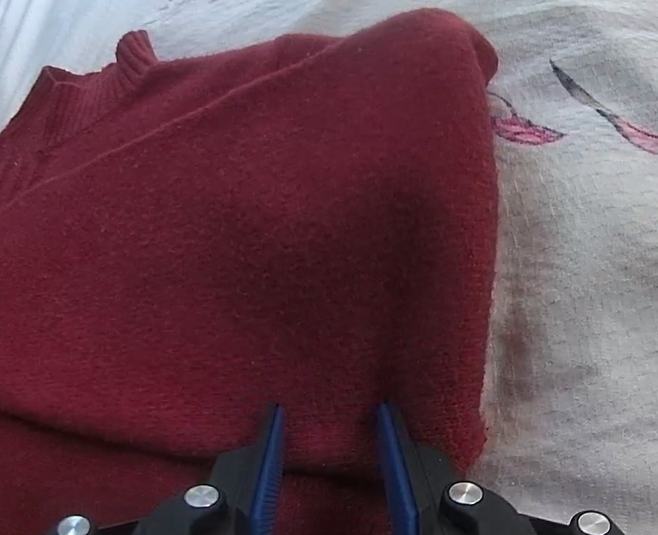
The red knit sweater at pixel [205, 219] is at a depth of 15.3 cm.
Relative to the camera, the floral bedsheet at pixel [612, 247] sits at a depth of 11.3 cm.
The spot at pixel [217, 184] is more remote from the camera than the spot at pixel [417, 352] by 4.9 cm.
